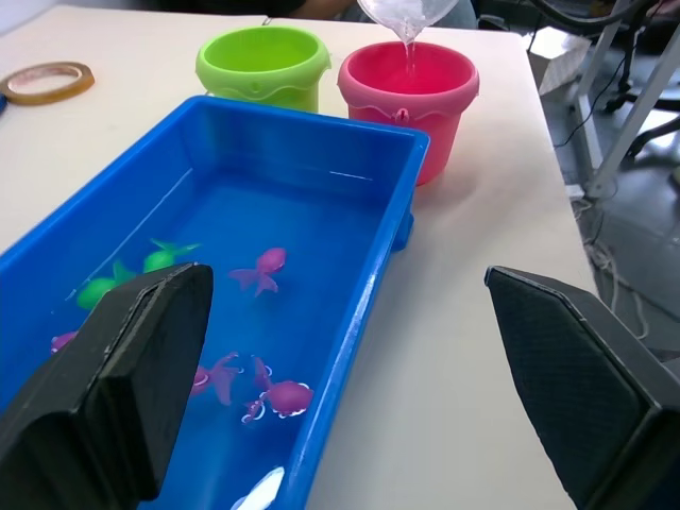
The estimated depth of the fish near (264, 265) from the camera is 288 mm.
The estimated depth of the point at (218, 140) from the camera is 358 mm.
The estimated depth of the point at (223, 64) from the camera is 398 mm.
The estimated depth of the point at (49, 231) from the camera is 237 mm.
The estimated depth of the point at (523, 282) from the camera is 84 mm.
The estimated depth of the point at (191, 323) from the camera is 82 mm.
